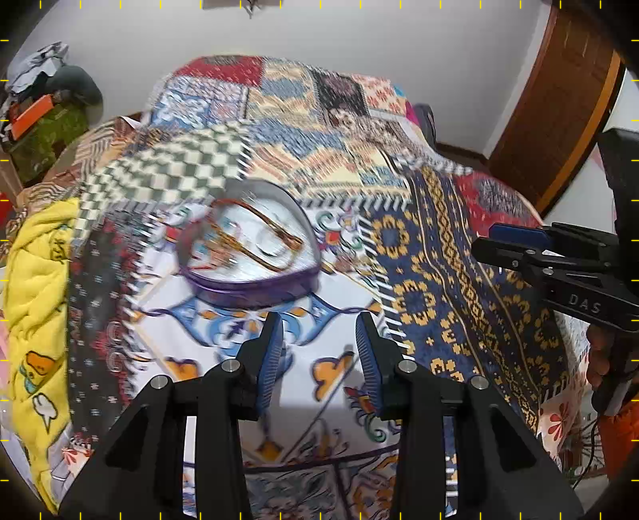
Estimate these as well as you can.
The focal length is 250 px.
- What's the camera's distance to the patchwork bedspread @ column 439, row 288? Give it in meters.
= 0.205
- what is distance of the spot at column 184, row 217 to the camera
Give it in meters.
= 0.186
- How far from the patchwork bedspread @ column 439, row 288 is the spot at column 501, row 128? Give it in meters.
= 2.246
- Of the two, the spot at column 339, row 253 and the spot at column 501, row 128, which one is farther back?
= spot at column 501, row 128
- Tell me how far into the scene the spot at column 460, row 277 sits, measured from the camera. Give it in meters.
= 0.222
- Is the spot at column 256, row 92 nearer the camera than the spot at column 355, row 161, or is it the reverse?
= spot at column 355, row 161
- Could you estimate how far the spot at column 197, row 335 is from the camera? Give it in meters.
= 0.138
